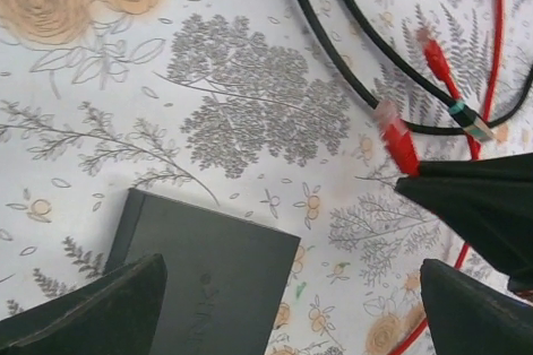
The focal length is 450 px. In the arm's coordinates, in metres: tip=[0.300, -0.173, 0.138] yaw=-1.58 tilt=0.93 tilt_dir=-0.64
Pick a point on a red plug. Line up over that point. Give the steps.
Red plug: pixel (396, 135)
Where the gripper would land: (177, 224)
Gap right in the picture ≈ 0.089 m
Gap up in the picture ≈ 0.044 m
Picture right, in the arm's axes = (cos(yaw), sin(yaw)) = (cos(-1.58), sin(-1.58)) = (-0.009, -1.000)
Picture up, in the arm's axes = (-sin(yaw), cos(yaw)) = (1.000, -0.009)
Move = gap right × picture right + gap up × picture up = 0.089 × (-0.009, -1.000) + 0.044 × (1.000, -0.009) = (0.043, -0.089) m
Goal = tip + move = (0.300, -0.173) + (0.043, -0.089) = (0.343, -0.262) m
Distance to move = √(0.043² + (-0.089)²) = 0.099 m
Already lined up (within 0.02 m)? 0.099 ≥ 0.02, so no
